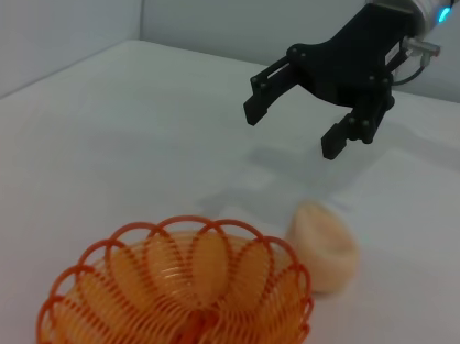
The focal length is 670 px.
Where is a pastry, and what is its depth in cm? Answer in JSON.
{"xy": [327, 248], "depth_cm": 45.1}
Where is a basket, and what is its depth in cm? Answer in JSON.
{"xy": [207, 229], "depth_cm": 42.9}
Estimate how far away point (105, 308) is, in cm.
36.5
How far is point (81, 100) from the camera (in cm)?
74.9
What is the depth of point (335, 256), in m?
0.448
